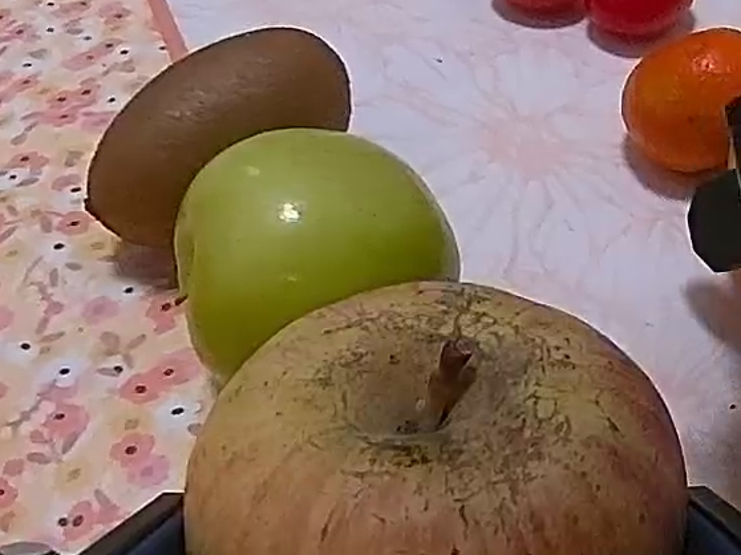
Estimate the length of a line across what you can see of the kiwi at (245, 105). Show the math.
Actual size: about 6.5 cm
Opposite edges: (88, 211), (331, 48)
Apparent size = sqrt((331 - 88)^2 + (211 - 48)^2) = 293 px
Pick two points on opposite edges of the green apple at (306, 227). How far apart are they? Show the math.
Actual size: about 4.8 cm
Opposite edges: (180, 281), (419, 179)
Apparent size = sqrt((419 - 180)^2 + (281 - 179)^2) = 260 px
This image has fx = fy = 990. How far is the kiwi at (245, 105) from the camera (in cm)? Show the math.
Depth = focal length * actual size / apparent size = 990 * 6.5 / 293 = 22.0 cm
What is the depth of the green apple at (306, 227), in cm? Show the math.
Depth = focal length * actual size / apparent size = 990 * 4.8 / 260 = 18.3 cm
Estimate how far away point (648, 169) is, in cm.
24.0
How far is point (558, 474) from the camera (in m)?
0.120
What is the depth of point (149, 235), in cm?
21.2
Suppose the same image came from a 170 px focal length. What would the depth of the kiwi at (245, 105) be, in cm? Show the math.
Depth = focal length * actual size / apparent size = 170 * 6.5 / 293 = 3.8 cm
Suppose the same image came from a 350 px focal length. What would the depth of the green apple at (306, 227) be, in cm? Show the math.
Depth = focal length * actual size / apparent size = 350 * 4.8 / 260 = 6.5 cm
